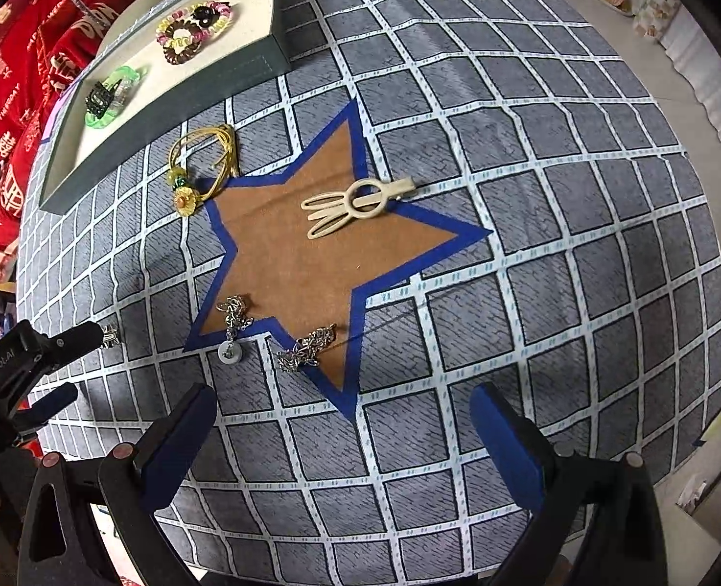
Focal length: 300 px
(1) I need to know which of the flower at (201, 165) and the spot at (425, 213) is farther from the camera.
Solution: The flower at (201, 165), I'd say.
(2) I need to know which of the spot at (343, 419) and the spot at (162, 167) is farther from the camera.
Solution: The spot at (162, 167), I'd say.
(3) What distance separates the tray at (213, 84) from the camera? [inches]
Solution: Close to 5.6 in.
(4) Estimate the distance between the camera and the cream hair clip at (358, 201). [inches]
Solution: Maybe 5.4 in.
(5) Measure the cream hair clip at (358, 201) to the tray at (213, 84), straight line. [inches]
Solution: approx 5.2 in
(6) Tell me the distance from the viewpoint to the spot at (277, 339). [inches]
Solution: 5.6 in from the camera.
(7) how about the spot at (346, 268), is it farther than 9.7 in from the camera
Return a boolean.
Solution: false
